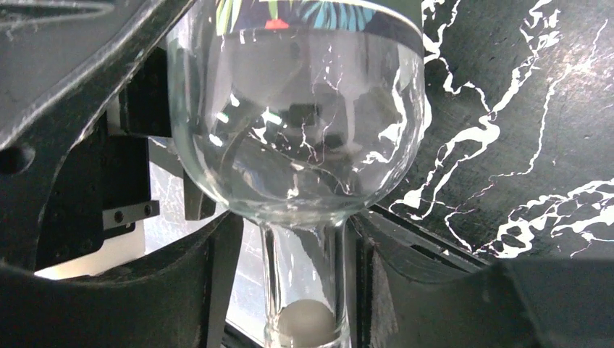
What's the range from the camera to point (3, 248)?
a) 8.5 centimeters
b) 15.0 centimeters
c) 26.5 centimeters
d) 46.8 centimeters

a

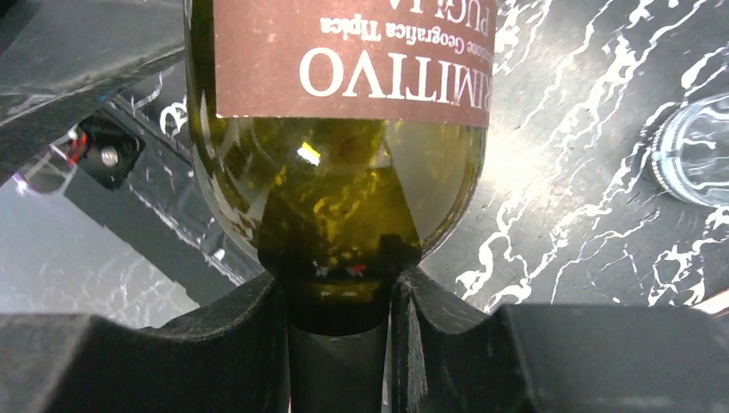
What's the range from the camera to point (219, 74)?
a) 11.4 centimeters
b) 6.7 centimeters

b

